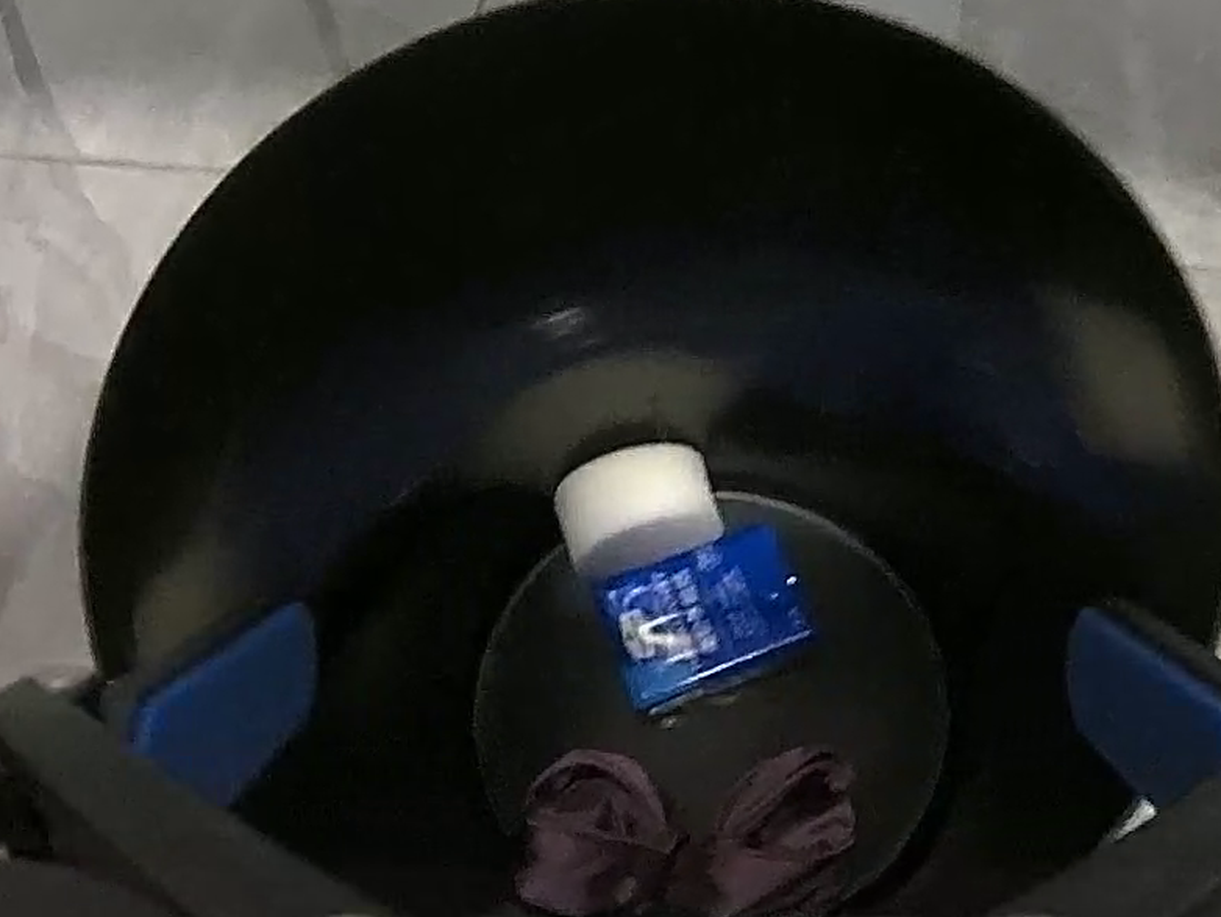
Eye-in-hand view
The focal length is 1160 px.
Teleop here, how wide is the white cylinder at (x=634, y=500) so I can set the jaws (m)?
0.059 meters

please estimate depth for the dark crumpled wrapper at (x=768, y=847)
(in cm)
37.4 centimeters

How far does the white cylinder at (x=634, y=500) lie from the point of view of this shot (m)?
0.424 meters

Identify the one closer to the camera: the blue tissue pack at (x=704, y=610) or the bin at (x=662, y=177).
the bin

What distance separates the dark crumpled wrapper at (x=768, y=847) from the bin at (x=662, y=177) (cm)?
23.3 centimeters

